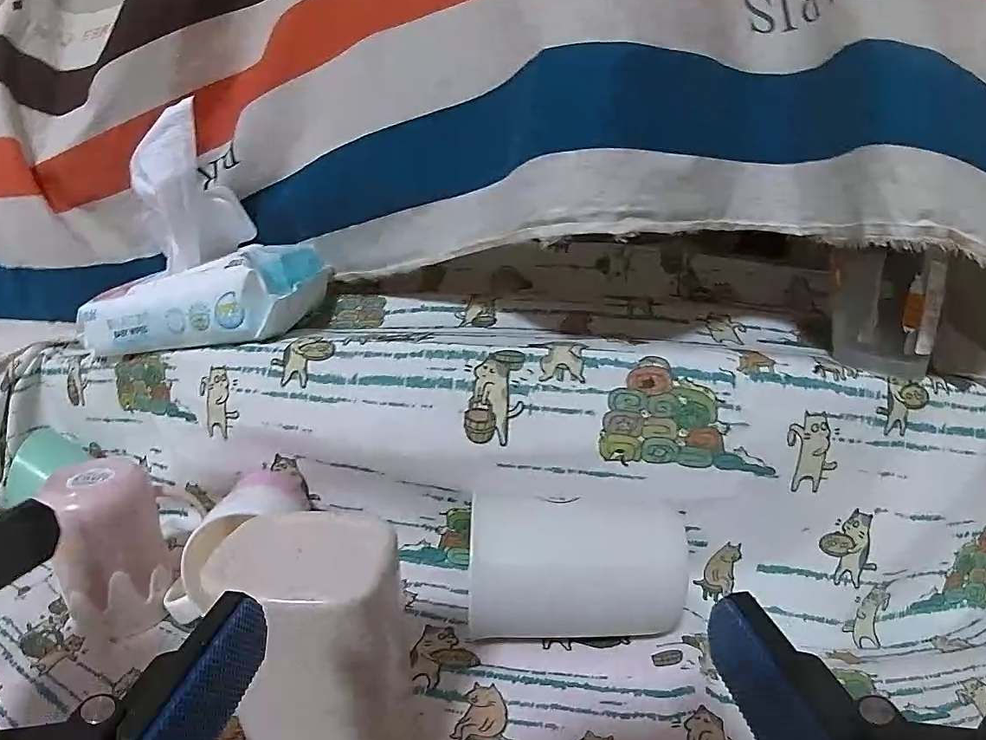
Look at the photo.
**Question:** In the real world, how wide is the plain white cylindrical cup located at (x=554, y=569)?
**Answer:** Approximately 2.9 inches.

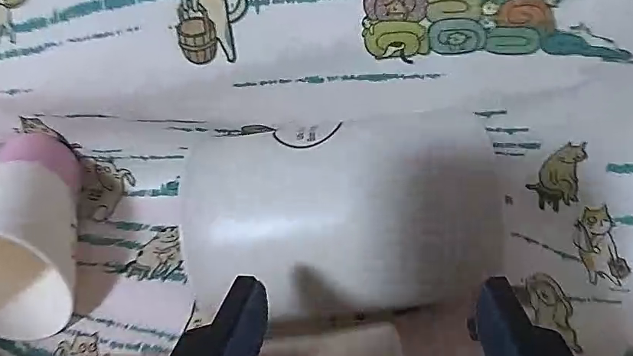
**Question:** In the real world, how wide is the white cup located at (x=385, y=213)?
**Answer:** Approximately 2.7 inches.

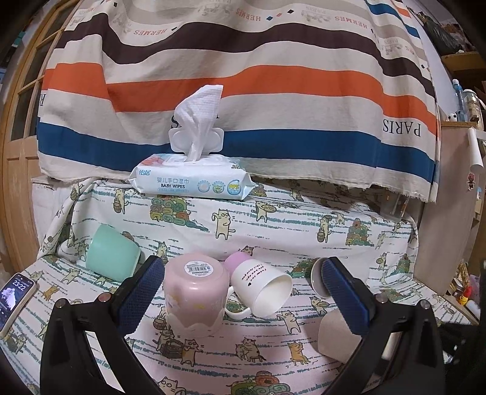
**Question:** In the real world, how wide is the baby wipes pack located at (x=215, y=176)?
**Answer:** Approximately 2.3 inches.

